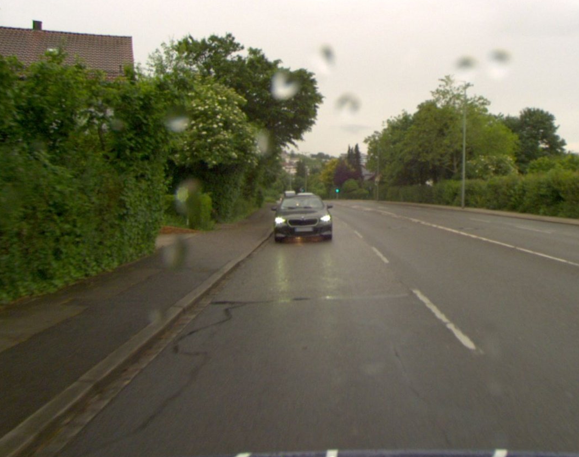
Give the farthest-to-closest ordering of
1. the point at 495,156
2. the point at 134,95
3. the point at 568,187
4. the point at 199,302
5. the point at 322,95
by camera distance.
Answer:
the point at 495,156 → the point at 322,95 → the point at 568,187 → the point at 134,95 → the point at 199,302

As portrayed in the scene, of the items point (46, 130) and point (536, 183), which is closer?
point (46, 130)

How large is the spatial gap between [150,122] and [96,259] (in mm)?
2822

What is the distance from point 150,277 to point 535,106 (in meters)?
73.4

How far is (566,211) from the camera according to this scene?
24.5 metres

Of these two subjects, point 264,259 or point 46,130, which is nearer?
point 46,130

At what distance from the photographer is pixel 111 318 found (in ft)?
22.0

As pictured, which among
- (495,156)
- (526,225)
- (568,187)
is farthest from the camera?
(495,156)

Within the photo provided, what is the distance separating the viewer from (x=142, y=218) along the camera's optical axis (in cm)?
1107

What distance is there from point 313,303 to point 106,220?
4.25m

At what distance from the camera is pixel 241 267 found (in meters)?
11.5

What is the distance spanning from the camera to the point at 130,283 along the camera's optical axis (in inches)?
357

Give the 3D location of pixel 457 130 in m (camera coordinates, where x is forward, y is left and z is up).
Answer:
(46.97, -16.51, 9.61)

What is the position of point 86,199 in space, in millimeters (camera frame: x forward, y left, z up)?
(8669, 3337, 508)

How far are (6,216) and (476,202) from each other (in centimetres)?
3849

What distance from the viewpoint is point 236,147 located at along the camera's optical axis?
67.0 feet

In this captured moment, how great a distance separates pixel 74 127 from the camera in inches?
415

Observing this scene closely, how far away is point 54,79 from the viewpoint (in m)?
9.21

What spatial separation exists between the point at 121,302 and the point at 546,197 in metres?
26.6

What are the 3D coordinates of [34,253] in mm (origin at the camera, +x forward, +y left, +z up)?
(7324, 3498, -322)

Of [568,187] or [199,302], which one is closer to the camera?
[199,302]

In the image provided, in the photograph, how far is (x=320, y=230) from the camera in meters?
15.7

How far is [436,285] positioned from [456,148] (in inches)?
1834
